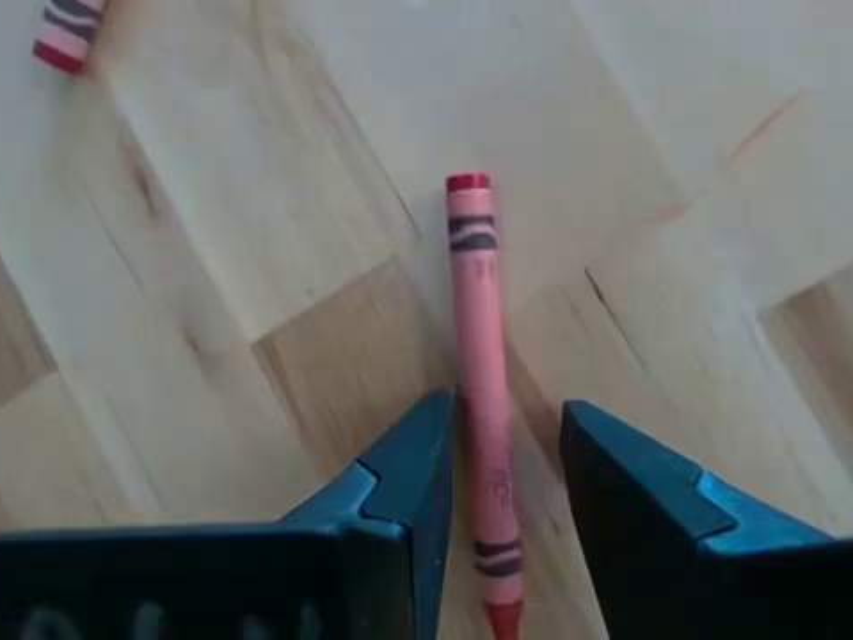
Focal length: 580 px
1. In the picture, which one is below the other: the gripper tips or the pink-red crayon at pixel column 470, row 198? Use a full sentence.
The gripper tips appear below the pink-red crayon at pixel column 470, row 198 in the picture.
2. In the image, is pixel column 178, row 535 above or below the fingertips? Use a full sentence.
In the image, pixel column 178, row 535 is below the fingertips.
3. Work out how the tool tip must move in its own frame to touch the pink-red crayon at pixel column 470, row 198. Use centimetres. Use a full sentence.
Relative to the jaws and in their own frame, the pink-red crayon at pixel column 470, row 198 is 1.0cm to the left, 4.0cm up and 1.1cm forward.
